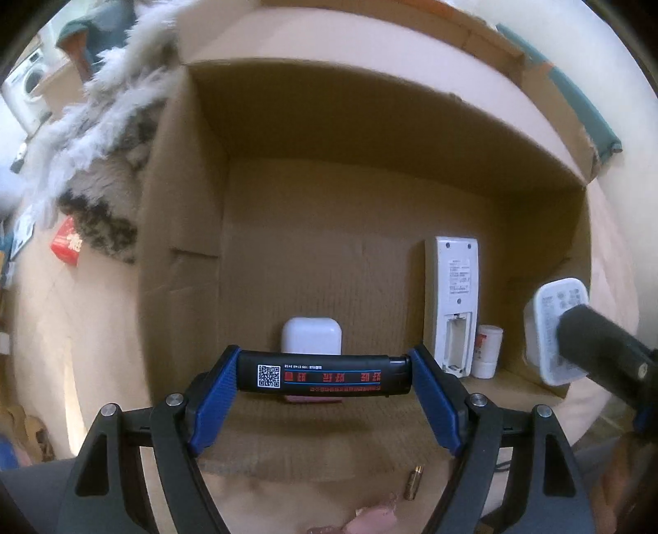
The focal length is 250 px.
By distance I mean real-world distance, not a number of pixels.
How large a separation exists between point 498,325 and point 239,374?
0.239m

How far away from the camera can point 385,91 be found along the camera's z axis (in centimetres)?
9.0

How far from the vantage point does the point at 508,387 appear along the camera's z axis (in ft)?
0.542

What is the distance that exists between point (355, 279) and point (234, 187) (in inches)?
4.51

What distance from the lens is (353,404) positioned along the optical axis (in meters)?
0.159

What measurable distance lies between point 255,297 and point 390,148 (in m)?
0.140

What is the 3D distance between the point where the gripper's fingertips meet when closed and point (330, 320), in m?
0.046

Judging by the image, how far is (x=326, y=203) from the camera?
0.182 m

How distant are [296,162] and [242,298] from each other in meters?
0.109

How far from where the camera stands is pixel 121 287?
17.2 centimetres

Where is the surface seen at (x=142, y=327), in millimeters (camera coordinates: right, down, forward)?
(-67, 18, 73)

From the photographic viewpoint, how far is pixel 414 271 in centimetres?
19.5

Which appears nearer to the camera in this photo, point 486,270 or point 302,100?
point 302,100

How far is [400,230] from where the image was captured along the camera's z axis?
19.2 centimetres

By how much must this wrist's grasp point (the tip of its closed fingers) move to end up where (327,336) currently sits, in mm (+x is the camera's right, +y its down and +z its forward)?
(1, 4, 40)

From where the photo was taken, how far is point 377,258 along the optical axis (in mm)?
190

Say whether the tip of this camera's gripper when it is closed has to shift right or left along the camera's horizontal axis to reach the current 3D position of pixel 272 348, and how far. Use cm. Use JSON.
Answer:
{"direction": "left", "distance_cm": 4.0}

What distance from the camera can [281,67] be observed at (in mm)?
76

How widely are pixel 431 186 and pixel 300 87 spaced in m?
0.146

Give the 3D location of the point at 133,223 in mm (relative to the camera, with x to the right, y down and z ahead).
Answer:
(-143, -41, 144)

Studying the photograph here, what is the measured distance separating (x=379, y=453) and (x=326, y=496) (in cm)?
10.0

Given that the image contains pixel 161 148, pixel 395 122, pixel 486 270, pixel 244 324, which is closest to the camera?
pixel 161 148

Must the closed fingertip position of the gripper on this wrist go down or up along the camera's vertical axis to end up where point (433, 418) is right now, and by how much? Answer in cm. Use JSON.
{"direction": "down", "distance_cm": 1.9}

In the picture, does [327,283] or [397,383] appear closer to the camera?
[397,383]

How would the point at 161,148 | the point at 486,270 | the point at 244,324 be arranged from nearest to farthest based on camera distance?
1. the point at 161,148
2. the point at 244,324
3. the point at 486,270

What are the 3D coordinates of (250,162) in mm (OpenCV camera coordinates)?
(-57, -88, 172)
